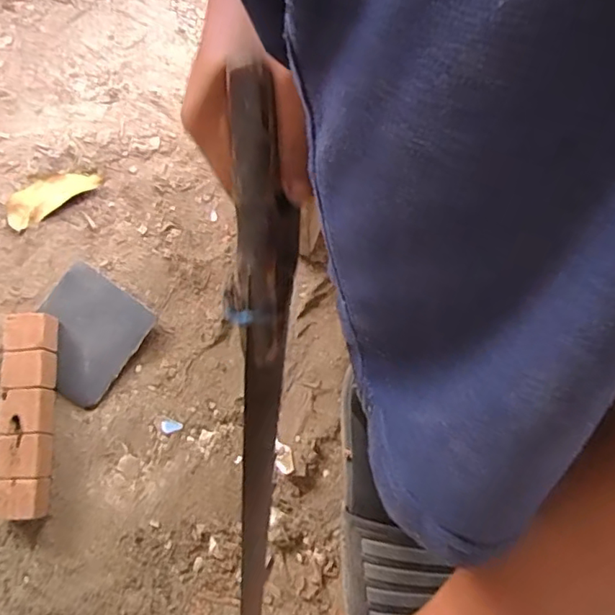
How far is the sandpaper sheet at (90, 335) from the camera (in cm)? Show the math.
Opposite edges: (130, 293), (58, 392)
Actual size ≈ 12.2 cm
Size in the image = √((130 − 58)² + (392 − 293)²) = 122 px
Focal length ≈ 560 px
Depth = focal length × actual size ÷ size in the image = 560 × 12.2 ÷ 122 = 56.0 cm
